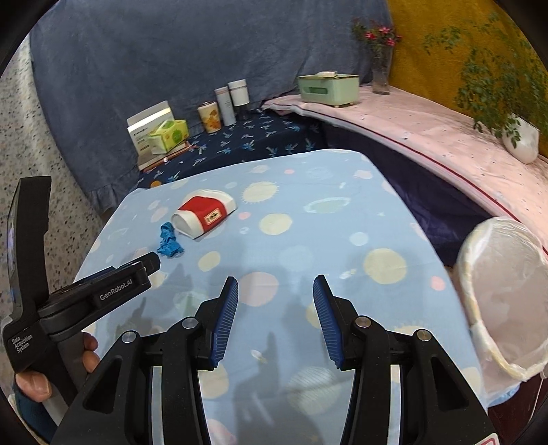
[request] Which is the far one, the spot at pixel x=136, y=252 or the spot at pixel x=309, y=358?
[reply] the spot at pixel x=136, y=252
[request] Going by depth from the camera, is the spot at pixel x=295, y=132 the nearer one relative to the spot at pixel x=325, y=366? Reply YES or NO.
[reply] NO
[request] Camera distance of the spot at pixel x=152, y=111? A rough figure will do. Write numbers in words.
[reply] seventy-one centimetres
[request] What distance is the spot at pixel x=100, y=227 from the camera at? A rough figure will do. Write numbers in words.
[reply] sixty-seven centimetres
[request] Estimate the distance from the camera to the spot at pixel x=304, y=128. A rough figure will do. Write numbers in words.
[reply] seventy-two centimetres
